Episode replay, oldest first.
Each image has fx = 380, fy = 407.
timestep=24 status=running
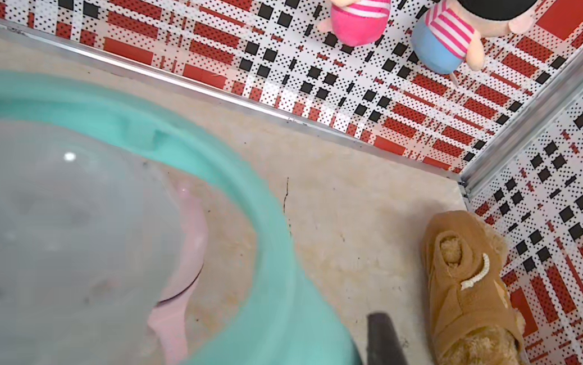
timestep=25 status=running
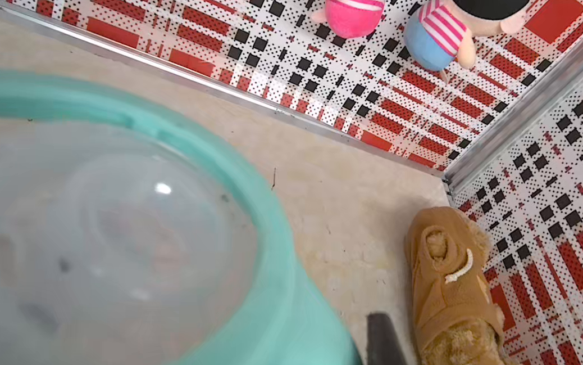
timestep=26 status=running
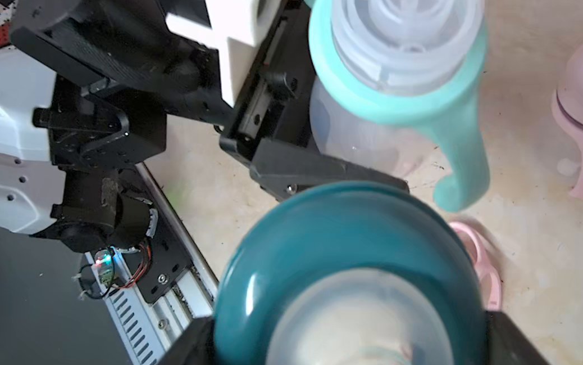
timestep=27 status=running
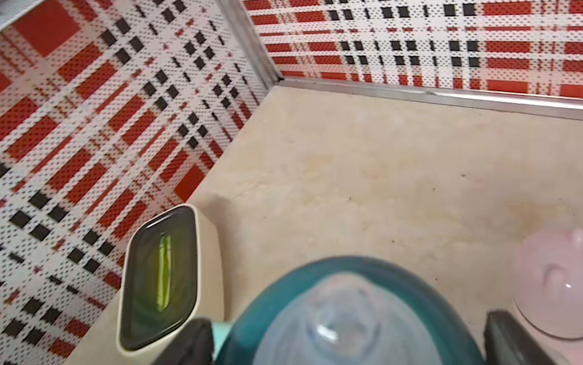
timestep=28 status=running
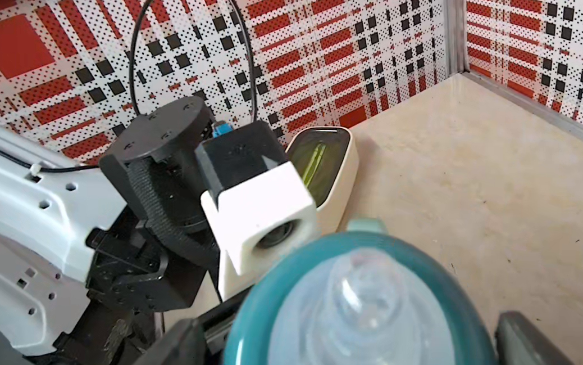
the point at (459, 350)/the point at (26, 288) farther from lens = The point at (26, 288).
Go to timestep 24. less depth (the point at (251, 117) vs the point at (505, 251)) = The point at (505, 251).
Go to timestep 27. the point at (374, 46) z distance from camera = 690 mm.
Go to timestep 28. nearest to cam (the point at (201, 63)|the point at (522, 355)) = The point at (522, 355).
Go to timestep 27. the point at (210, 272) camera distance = 568 mm.
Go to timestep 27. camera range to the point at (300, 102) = 787 mm.
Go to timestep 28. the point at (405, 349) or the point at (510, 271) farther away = The point at (510, 271).
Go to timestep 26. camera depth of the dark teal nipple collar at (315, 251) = 83 mm.
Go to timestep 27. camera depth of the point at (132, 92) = 682 mm.
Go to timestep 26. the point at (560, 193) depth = 385 mm.
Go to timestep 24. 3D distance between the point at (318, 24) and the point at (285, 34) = 54 mm.
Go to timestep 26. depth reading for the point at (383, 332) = 78 mm.
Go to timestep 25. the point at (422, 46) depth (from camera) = 474 mm.
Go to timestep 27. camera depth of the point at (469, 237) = 479 mm.
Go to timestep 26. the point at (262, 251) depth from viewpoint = 87 mm.
